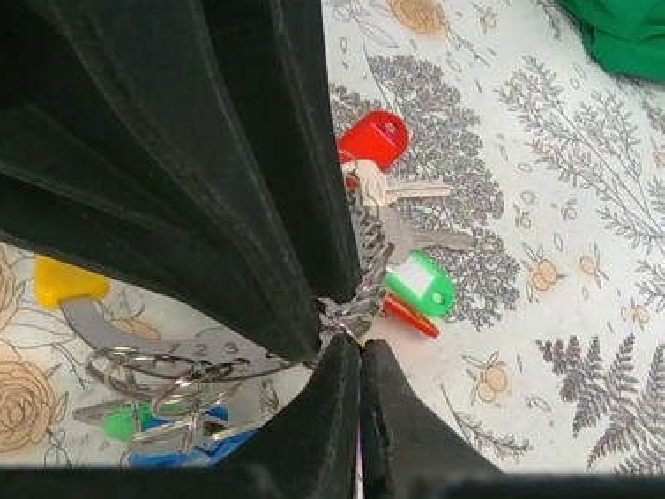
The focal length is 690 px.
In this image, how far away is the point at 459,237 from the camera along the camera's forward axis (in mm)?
285

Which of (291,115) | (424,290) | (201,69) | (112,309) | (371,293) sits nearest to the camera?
(201,69)

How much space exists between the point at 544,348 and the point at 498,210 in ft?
0.207

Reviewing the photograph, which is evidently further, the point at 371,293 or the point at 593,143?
the point at 593,143

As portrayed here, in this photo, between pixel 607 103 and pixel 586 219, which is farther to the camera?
pixel 607 103

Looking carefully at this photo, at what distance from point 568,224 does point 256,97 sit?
22.9cm

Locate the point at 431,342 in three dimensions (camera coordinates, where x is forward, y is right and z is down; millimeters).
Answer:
(260, 38, 36)

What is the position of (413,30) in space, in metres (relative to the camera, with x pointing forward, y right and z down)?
(0.327, 0.038, -0.103)

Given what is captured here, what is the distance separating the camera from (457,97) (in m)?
0.319

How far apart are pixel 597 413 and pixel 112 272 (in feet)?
0.703

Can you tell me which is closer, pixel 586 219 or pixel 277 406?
pixel 277 406

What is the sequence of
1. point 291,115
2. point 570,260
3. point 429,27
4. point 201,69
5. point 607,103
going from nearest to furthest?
point 201,69 → point 291,115 → point 570,260 → point 429,27 → point 607,103

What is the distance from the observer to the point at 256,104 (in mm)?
119

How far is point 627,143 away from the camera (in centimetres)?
35.1

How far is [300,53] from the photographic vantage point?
11.4 centimetres

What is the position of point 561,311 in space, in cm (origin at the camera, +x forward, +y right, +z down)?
(28.9, 9.8, 2.6)

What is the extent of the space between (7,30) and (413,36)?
25.2cm

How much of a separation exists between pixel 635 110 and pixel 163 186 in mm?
324

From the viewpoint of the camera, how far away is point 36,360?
20.9 centimetres

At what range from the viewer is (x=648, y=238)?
328mm

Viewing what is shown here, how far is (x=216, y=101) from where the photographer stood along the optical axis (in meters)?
0.098

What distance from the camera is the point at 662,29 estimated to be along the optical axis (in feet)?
1.171

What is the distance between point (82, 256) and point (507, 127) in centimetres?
23.8
